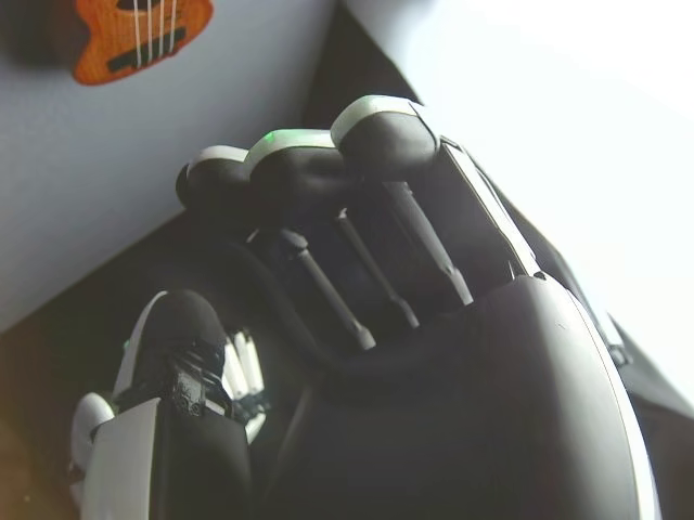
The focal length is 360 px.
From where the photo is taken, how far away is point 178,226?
0.694 m
